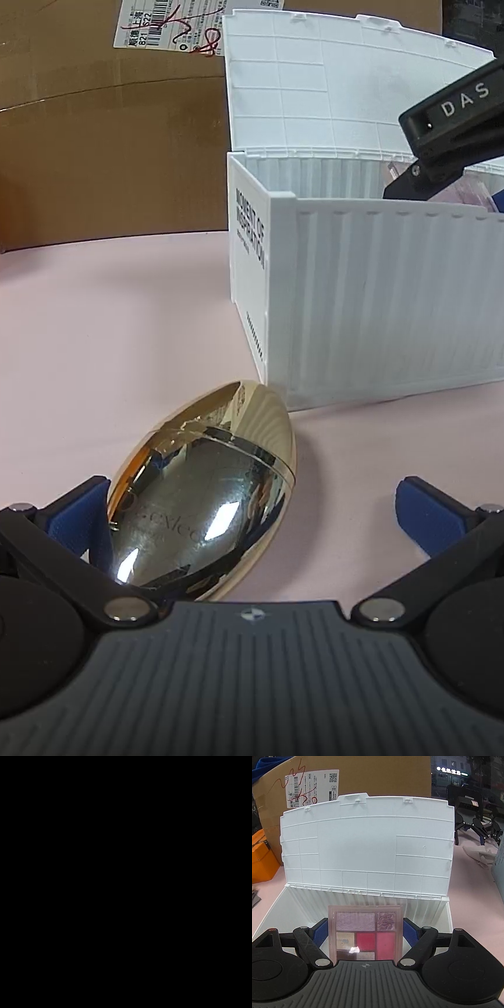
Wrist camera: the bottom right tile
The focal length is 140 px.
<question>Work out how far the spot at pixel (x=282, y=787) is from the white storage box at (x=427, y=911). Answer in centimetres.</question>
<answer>Just about 34.3 cm.</answer>
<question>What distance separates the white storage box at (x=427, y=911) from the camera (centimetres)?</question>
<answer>Estimated at 16.3 cm.</answer>
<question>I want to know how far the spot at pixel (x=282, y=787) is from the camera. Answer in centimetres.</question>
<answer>The spot at pixel (x=282, y=787) sits about 20.3 cm away.</answer>
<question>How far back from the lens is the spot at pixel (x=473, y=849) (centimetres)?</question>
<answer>The spot at pixel (x=473, y=849) sits about 39.8 cm away.</answer>
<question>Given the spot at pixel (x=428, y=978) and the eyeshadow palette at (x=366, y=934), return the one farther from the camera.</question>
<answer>The eyeshadow palette at (x=366, y=934) is deeper.</answer>
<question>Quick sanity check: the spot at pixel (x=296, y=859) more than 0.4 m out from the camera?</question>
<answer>No</answer>
